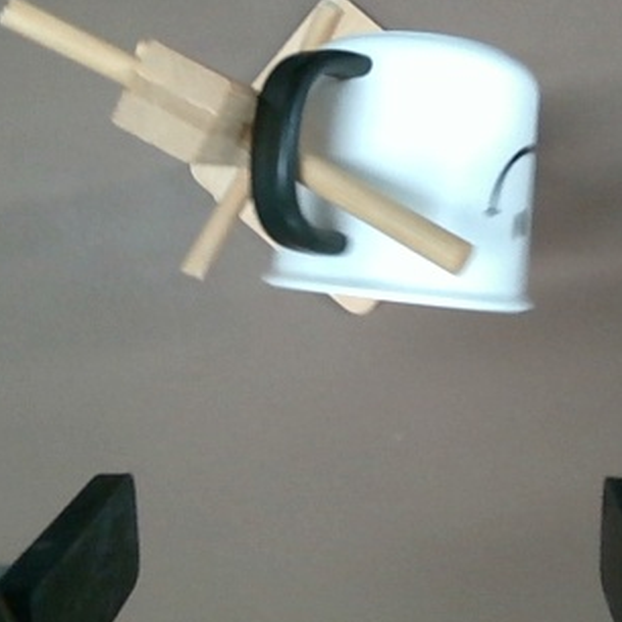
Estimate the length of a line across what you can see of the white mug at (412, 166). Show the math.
Physical span ≈ 8.9 cm
Edges: (397, 300), (428, 34)
Span in pixels = √((428 − 397)² + (300 − 34)²) = 268 px
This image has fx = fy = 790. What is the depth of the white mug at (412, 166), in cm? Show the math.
Depth = focal length × physical span ÷ span in pixels = 790 × 8.9 ÷ 268 = 26.2 cm
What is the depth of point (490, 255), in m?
0.263
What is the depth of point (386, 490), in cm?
55.7
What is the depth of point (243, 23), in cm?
54.9
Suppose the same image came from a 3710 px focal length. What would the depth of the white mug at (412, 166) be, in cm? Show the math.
Depth = focal length × physical span ÷ span in pixels = 3710 × 8.9 ÷ 268 = 123.2 cm
